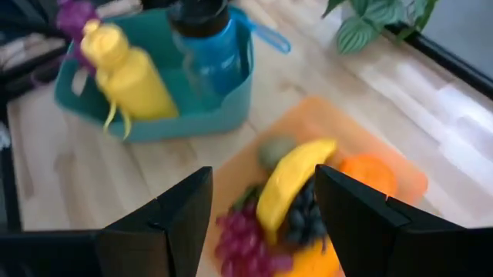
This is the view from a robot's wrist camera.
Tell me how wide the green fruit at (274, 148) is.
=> 3.2cm
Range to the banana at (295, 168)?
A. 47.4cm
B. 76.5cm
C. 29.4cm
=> C. 29.4cm
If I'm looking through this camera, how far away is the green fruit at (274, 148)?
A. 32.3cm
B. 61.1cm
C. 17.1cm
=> A. 32.3cm
